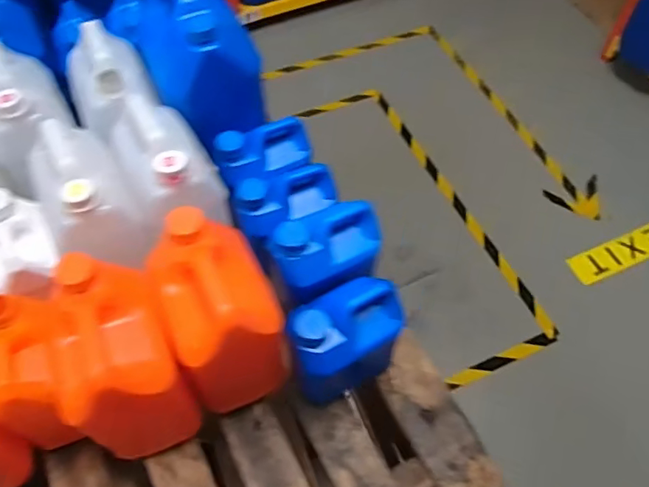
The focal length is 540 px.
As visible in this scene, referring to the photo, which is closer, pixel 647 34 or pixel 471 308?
pixel 471 308

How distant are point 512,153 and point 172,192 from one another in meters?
1.61

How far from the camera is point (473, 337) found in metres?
1.64

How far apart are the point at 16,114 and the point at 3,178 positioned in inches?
4.40

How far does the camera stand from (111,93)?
2.627 feet

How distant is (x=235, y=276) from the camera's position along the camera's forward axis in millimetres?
632

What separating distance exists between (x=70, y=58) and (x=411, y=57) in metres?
1.59

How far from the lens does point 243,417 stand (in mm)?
827

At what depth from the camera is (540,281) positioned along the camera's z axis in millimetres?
2012

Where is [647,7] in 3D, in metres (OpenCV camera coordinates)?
(1.182, -0.865, 2.003)

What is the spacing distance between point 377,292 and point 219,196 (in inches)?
10.64

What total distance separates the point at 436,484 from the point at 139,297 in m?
0.50

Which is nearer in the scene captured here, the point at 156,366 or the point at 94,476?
the point at 156,366

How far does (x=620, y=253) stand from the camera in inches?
71.34

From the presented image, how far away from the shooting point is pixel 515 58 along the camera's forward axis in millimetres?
2582

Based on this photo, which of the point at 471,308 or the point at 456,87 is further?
the point at 456,87

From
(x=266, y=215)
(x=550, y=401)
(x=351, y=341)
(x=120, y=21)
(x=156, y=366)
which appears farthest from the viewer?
(x=550, y=401)

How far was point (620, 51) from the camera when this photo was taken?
2167 mm

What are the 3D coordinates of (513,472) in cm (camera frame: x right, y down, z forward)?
(50.1, 60.7, 144.2)

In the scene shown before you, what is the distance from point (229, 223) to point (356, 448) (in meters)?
0.39

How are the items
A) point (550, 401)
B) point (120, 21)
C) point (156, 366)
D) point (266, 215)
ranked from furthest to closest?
1. point (550, 401)
2. point (120, 21)
3. point (266, 215)
4. point (156, 366)

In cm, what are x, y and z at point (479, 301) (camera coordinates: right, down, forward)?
(47.0, 17.6, 165.5)

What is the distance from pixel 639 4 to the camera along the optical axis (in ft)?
6.73
